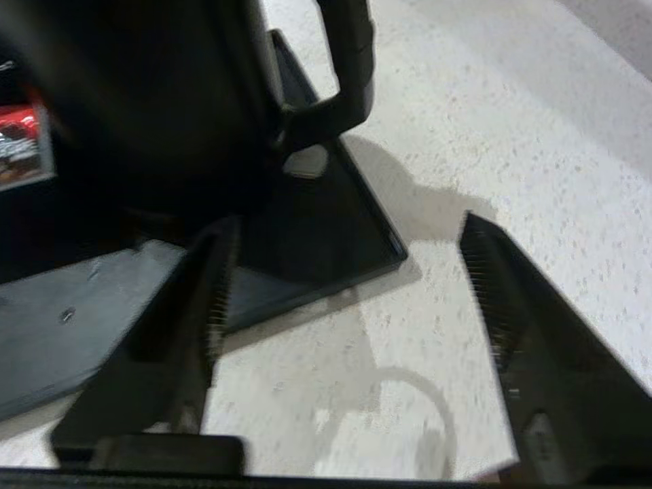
Q: Determine whether pixel [369, 454] is positioned farther from the camera than pixel [73, 226]. Answer yes or no.
A: No
Q: What is the depth value of pixel [252, 335] (mm)? A rough figure will do. Just the number.
A: 251
Q: What distance is pixel [12, 402] from the camera at (mm)? A rough figure will do. Just the number.
A: 230
Q: Pick the nearer of pixel [102, 460] and pixel [212, 105].
A: pixel [102, 460]
